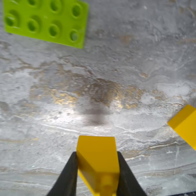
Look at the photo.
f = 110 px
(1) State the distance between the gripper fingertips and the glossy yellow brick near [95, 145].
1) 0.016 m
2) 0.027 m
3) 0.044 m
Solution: 1
